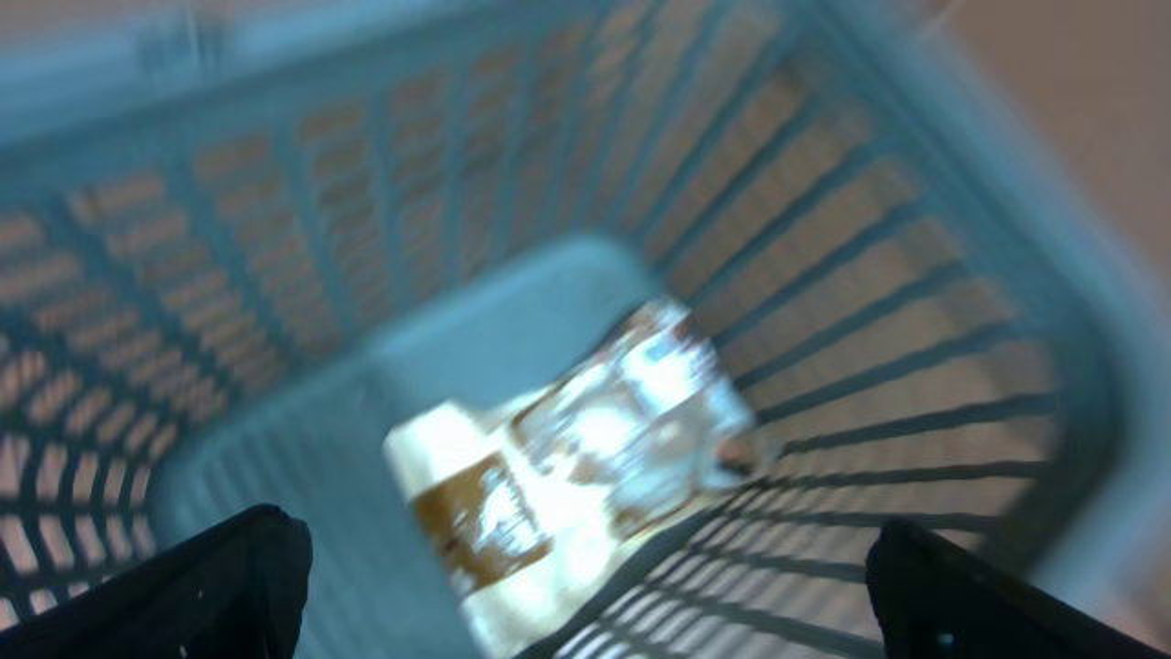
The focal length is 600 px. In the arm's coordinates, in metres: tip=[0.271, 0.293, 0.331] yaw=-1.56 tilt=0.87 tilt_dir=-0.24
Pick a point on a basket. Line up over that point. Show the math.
Basket: at (335, 237)
Going straight down, the gripper lands at: (448, 560)
Error right in the image ~ -0.074 m
Error up in the image ~ 0.143 m
Image right, in the arm's axes = (cos(yaw), sin(yaw)) = (cos(-1.56), sin(-1.56)) = (0.011, -1.000)
Image up, in the arm's axes = (-sin(yaw), cos(yaw)) = (1.000, 0.011)
Move = error right * image right + error up * image up = -0.074 * (0.011, -1.000) + 0.143 * (1.000, 0.011) = (0.142, 0.076) m
New position = tip + move = (0.271, 0.293) + (0.142, 0.076) = (0.413, 0.369) m
Distance to move = sqrt(0.142**2 + 0.076**2) = 0.161 m
Lined up before the move (within 0.02 m)? 0.161 >= 0.02, so no
